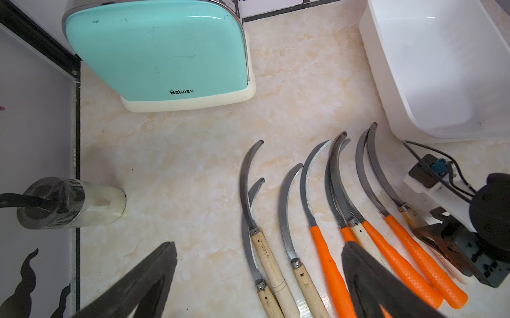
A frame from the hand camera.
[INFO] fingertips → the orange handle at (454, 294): 38.8 cm.
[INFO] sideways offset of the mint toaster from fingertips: 12.8 cm to the left.
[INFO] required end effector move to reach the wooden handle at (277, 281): 3.1 cm to the right, then 20.4 cm down, then 9.9 cm forward.
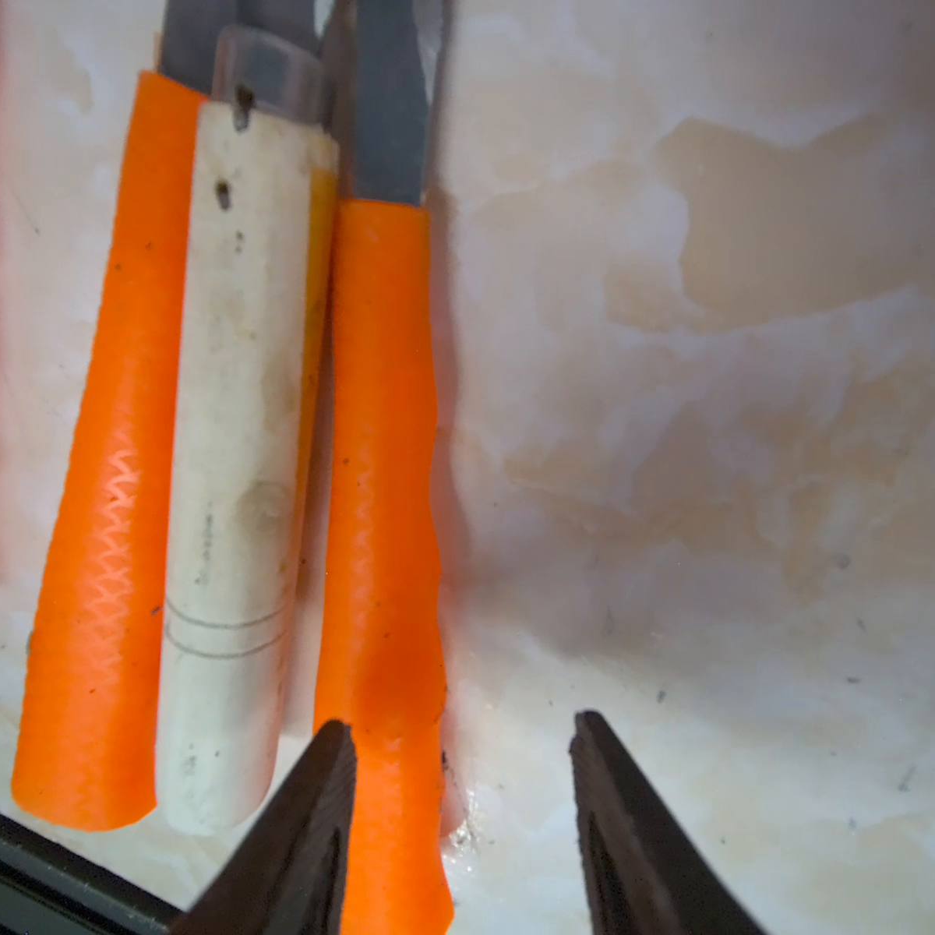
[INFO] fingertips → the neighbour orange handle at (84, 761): 8.3 cm.
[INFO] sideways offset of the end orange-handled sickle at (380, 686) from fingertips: 1.7 cm to the left.
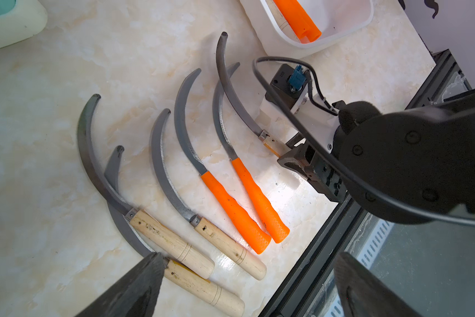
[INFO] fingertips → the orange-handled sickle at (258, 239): 20.1 cm.
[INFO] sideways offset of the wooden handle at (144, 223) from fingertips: 13.2 cm to the left.
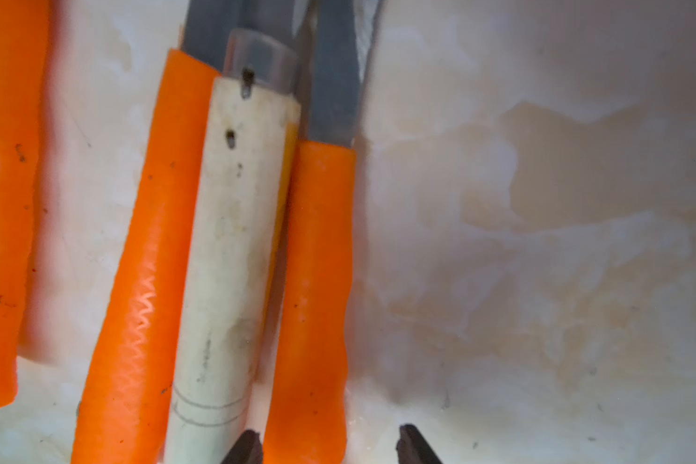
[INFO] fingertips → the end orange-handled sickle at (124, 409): 6.6 cm.
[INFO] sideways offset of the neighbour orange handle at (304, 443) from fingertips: 0.8 cm to the left.
